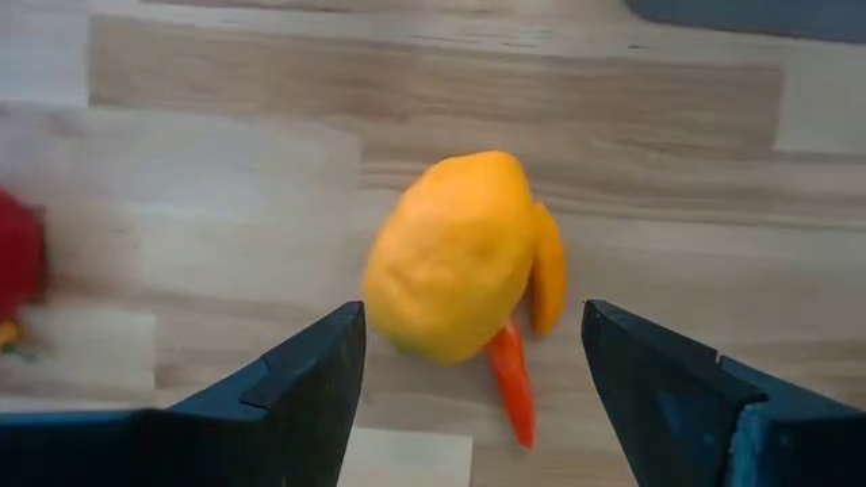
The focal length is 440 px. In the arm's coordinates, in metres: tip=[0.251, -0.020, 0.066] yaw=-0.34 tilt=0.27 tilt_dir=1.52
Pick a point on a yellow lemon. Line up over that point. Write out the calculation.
Yellow lemon: pixel (453, 257)
Going straight down, the gripper lands at: (482, 295)
Error right in the image: about -0.009 m
Error up in the image: about 0.012 m
Image right, in the arm's axes = (cos(yaw), sin(yaw)) = (cos(-0.34), sin(-0.34)) = (0.943, -0.333)
Image up, in the arm's axes = (-sin(yaw), cos(yaw)) = (0.333, 0.943)
Move = error right * image right + error up * image up = -0.009 * (0.943, -0.333) + 0.012 * (0.333, 0.943) = (-0.004, 0.014) m
Goal = tip + move = (0.251, -0.020) + (-0.004, 0.014) = (0.247, -0.006) m
Distance to move = sqrt((-0.004)^2 + 0.014^2) = 0.015 m
Lined up already (within 0.02 m)? 0.015 < 0.02, so yes
